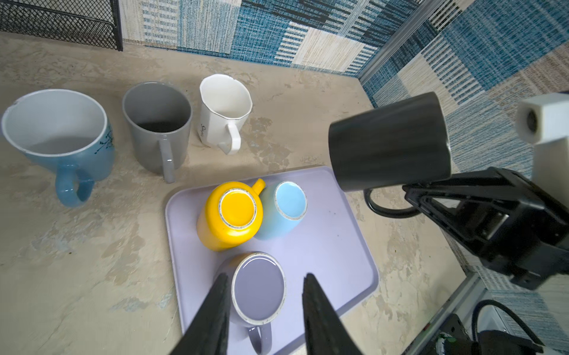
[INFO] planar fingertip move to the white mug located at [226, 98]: left by 80 mm, then up by 37 mm
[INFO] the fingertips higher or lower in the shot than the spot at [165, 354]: higher
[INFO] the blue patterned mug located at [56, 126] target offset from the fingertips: left by 272 mm, then up by 22 mm, then forward by 192 mm
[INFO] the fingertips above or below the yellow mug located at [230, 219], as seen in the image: below
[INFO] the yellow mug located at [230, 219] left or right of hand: left
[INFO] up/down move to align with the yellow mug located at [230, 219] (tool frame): down by 76 mm
